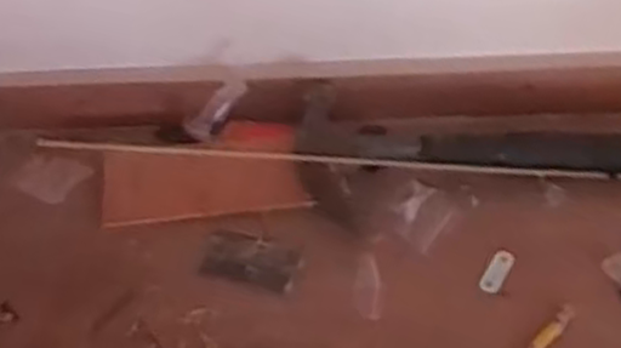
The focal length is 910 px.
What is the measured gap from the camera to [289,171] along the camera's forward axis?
26.73 inches

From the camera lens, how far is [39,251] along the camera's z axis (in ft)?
2.17

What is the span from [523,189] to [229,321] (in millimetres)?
240

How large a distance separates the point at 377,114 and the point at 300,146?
0.08m

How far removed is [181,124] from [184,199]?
0.321 feet

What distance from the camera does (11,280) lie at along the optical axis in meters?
0.64

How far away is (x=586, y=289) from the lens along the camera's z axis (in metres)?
0.61

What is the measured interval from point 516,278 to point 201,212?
0.23 metres

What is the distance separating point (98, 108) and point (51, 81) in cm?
4.4

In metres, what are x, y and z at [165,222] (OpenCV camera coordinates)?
(-0.107, 0.036, 0.671)

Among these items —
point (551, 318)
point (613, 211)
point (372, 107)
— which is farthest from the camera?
point (372, 107)

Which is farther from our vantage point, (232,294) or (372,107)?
(372,107)

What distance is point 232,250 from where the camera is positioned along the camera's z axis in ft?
2.12

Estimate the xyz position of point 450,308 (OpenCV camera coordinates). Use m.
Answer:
(0.092, 0.088, 0.599)

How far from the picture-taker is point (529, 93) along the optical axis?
72.4 centimetres

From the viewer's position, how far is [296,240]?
2.115 ft

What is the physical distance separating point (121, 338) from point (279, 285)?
4.34 inches

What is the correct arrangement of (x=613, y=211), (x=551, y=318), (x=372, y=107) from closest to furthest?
(x=551, y=318) → (x=613, y=211) → (x=372, y=107)

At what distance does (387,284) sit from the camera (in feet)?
2.00

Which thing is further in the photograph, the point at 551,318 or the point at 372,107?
the point at 372,107

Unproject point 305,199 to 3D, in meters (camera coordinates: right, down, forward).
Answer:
(-0.004, 0.019, 0.672)

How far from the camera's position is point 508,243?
640mm

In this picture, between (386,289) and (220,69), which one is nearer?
(386,289)
